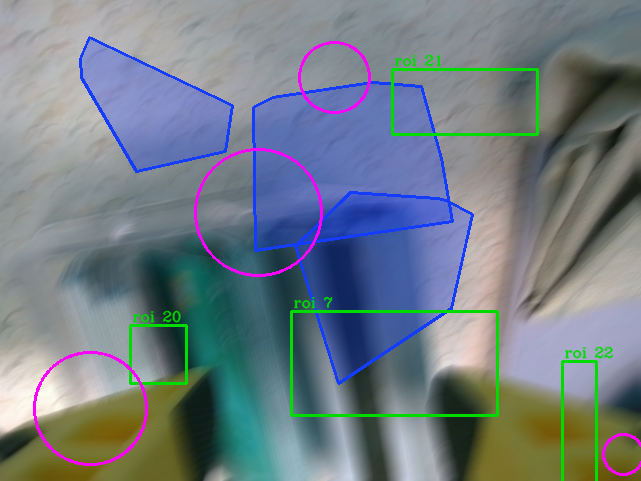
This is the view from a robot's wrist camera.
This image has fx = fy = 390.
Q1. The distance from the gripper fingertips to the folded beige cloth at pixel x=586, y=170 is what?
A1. The folded beige cloth at pixel x=586, y=170 is located 11.4 cm from the end effector's fingertips.

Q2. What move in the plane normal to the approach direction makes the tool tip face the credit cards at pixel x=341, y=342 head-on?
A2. The horizontal and vertical correction to target the credit cards at pixel x=341, y=342 is 0.4 cm to the right and 0.4 cm up.

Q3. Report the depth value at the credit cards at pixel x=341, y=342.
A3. The credit cards at pixel x=341, y=342 sit 10.2 cm from the camera.

